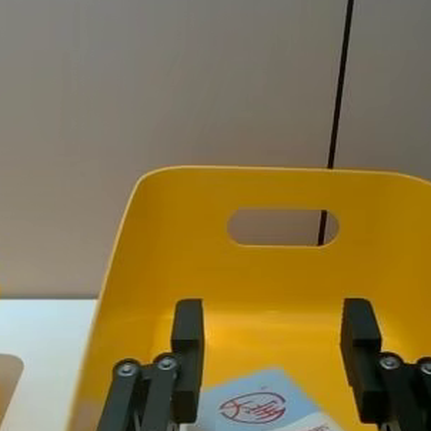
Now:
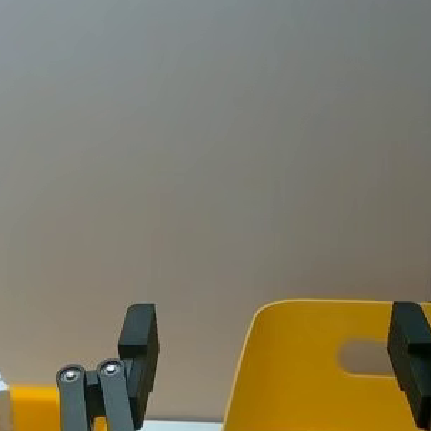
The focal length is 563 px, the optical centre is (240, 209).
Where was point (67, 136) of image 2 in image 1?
out of view
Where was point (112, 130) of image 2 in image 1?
out of view
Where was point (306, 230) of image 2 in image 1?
[195, 88]
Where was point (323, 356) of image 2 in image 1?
[213, 226]
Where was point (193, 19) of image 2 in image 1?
out of view
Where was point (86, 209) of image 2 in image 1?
out of view
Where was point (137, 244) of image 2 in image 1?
out of view
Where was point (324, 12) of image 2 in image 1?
out of view
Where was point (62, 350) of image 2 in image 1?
out of view
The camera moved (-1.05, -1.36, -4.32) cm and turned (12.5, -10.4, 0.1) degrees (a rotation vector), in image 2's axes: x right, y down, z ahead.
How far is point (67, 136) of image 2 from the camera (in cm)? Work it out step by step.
Same point in image 1: out of view, so can't triangulate
Estimated depth ≈ 42.4 cm
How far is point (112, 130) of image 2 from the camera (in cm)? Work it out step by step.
Same point in image 1: out of view, so can't triangulate
Estimated depth ≈ 42.1 cm
